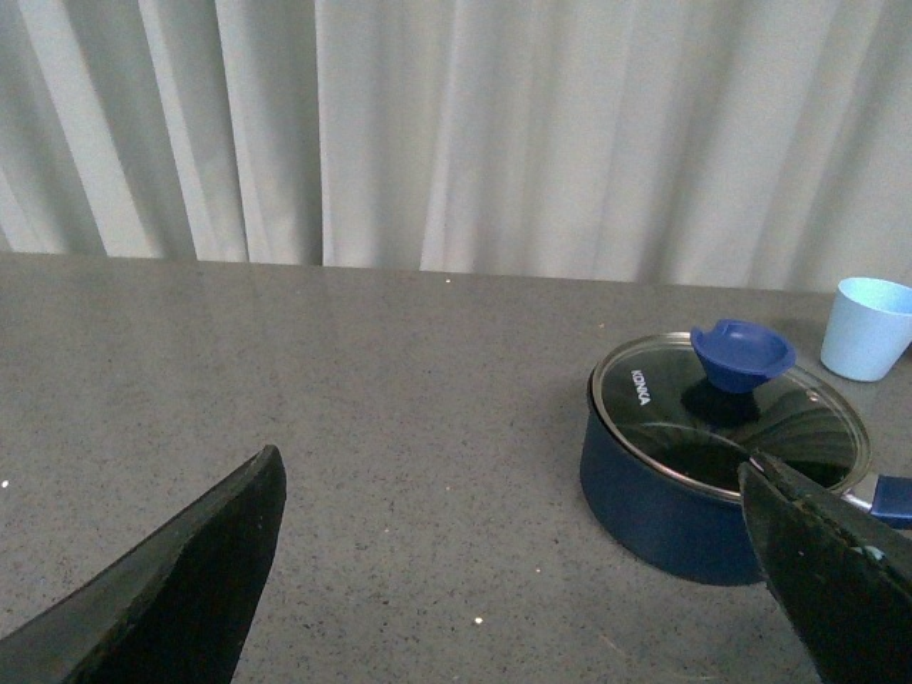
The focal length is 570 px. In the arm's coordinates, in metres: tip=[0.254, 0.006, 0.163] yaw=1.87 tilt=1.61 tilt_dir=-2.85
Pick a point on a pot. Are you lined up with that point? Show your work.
Pot: pixel (670, 492)
Spot straight below the gripper: below the image
Offset right in the image ≈ 0.120 m
Offset up in the image ≈ 0.169 m
Image right, in the arm's axes = (cos(yaw), sin(yaw)) = (cos(1.87), sin(1.87)) = (-0.295, 0.956)
Image up, in the arm's axes = (-sin(yaw), cos(yaw)) = (-0.956, -0.295)
Move = offset right × image right + offset up × image up = 0.120 × (-0.295, 0.956) + 0.169 × (-0.956, -0.295) = (-0.197, 0.065) m
Goal = tip + move = (0.254, 0.006) + (-0.197, 0.065) = (0.057, 0.071) m
Length of the move = √((-0.197)² + 0.065²) = 0.207 m
Lined up (within 0.02 m)? 0.207 ≥ 0.02, so no
